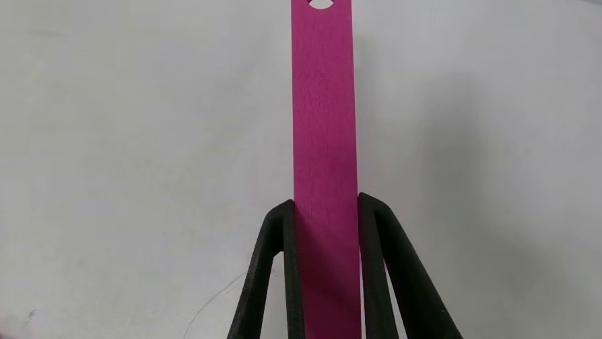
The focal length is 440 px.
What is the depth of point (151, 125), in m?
0.198
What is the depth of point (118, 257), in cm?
18.8
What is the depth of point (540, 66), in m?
0.189
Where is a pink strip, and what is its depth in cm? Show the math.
Location: (325, 153)
Opposite edges: (294, 203), (357, 201)
Span in pixels = √((357 − 294)² + (203 − 201)²) = 63 px
Actual span ≈ 1.8 cm
Distance = focal length × actual span ÷ span in pixels = 440 × 1.8 ÷ 63 = 12.6 cm
